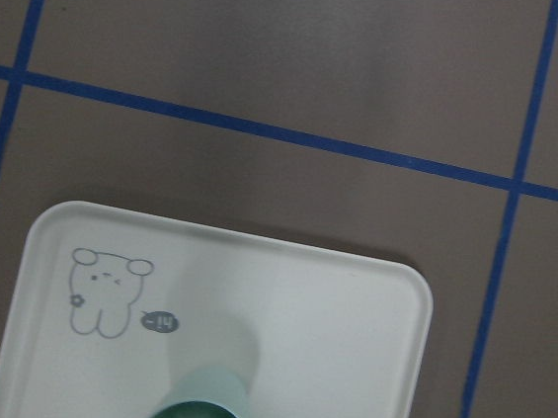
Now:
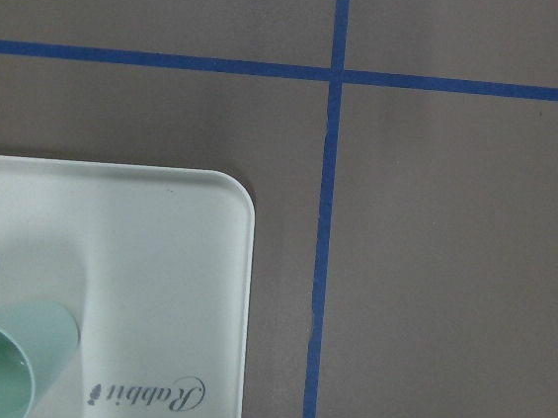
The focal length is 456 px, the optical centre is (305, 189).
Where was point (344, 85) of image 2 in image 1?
[522, 196]
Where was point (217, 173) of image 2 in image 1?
[402, 265]
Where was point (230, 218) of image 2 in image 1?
[404, 308]
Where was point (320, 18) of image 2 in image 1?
[508, 131]
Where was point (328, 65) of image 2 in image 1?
[510, 176]
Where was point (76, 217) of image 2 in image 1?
[260, 290]
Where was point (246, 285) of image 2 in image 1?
[409, 372]
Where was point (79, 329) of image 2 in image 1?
[246, 398]
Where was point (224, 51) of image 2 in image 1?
[419, 150]
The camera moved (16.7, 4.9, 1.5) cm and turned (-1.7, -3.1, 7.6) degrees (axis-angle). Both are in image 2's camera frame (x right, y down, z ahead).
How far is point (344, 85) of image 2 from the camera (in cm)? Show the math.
In image 1: (522, 196)
Lens distortion: small
With the camera's turn undone = (522, 196) rotated by (1.7, 3.1, -7.6) degrees = (551, 151)
Parallax in x = 551 − 344 = 207 px
Pixels from centre = 551 − 305 = 246 px
Depth = (focal length × move right − pixels from centre × move ahead) ÷ parallax = (456 × 16.7 − 246 × 1.5) ÷ 207 = (7615.2 − 369) ÷ 207 = 7246.2 ÷ 207 = 35.0 cm
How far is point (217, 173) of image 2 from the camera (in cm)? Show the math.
In image 1: (402, 265)
Lens distortion: small
With the camera's turn undone = (402, 265) rotated by (1.7, 3.1, -7.6) degrees = (436, 237)
Parallax in x = 436 − 217 = 219 px
Pixels from centre = 436 − 305 = 131 px
Depth = (focal length × move right − pixels from centre × move ahead) ÷ parallax = (456 × 16.7 − 131 × 1.5) ÷ 219 = (7615.2 − 196.5) ÷ 219 = 7418.7 ÷ 219 = 33.9 cm
